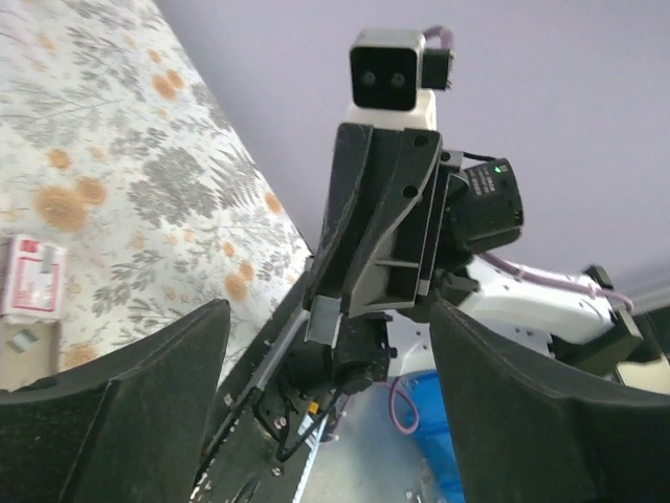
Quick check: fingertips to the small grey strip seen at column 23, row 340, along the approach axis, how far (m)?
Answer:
0.064 m
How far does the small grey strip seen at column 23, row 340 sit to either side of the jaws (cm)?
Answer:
23.1 cm to the left
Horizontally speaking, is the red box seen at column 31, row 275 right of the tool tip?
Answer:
nope
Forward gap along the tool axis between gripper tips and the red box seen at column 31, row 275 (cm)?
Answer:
10.9 cm
